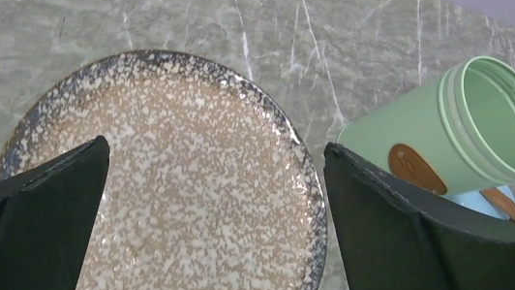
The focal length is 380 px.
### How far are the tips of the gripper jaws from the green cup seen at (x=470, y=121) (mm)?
The green cup seen at (x=470, y=121) is 221 millimeters away.

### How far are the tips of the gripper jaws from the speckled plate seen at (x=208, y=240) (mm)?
The speckled plate seen at (x=208, y=240) is 190 millimeters away.

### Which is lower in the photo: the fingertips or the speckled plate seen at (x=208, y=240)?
In the photo, the speckled plate seen at (x=208, y=240) appears lower than the fingertips.

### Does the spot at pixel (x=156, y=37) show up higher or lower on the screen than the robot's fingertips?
The spot at pixel (x=156, y=37) is higher in the camera image.

